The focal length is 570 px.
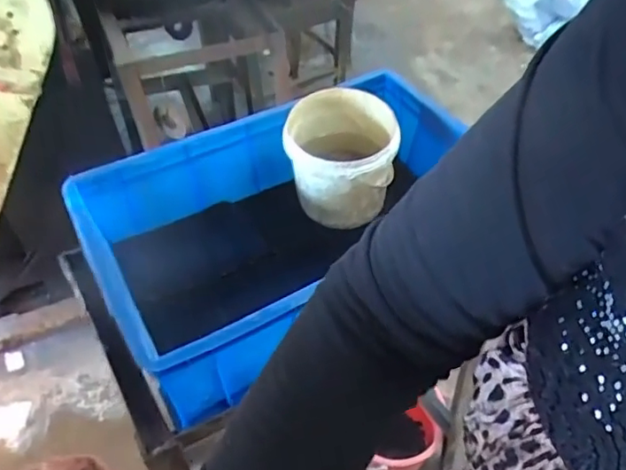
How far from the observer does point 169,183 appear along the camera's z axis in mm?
838

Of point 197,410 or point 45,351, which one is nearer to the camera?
point 197,410

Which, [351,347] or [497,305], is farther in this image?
[351,347]

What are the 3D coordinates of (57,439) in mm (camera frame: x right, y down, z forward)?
(-581, 467, 1346)

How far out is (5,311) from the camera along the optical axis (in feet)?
4.98

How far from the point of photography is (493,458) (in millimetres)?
231

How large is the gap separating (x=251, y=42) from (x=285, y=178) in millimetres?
538

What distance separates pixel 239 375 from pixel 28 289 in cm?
107.9

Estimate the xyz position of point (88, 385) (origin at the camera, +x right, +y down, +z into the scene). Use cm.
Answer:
(-53.6, 36.1, 140.9)

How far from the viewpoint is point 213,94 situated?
2.15 meters

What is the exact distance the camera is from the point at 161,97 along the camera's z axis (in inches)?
71.46

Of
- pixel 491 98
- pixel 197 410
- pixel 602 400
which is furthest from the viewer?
pixel 491 98

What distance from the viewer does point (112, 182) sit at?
79.0cm

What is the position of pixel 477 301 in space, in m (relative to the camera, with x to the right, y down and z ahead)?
(0.076, 0.031, 0.256)

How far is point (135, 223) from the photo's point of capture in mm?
845

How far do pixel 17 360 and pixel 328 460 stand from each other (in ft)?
4.49

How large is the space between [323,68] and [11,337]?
5.815ft

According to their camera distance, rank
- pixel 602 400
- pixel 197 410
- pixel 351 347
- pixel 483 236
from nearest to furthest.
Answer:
pixel 602 400 < pixel 483 236 < pixel 351 347 < pixel 197 410

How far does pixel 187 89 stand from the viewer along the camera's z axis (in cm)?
179.9

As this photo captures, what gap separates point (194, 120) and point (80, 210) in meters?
1.27

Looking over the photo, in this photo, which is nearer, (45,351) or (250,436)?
(250,436)

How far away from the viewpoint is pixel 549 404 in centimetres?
21.7

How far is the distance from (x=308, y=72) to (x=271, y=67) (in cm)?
26.4
